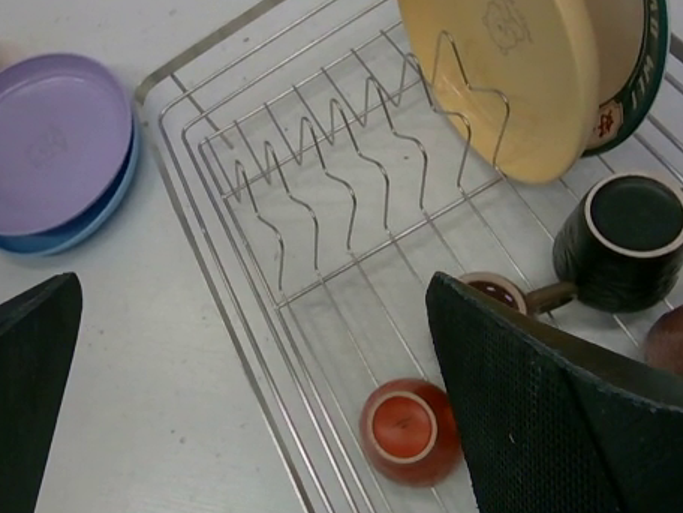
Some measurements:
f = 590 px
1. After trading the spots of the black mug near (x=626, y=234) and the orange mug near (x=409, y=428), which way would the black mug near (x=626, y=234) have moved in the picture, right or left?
left
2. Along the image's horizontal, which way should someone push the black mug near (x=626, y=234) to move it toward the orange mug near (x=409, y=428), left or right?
left
